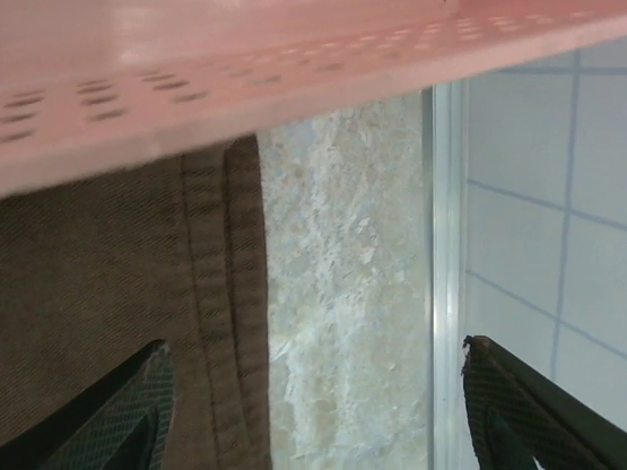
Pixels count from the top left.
Give the fingertip-relative position of the pink basket at (285,28), gripper frame.
=> 11 mm left / 59 mm up / 98 mm forward
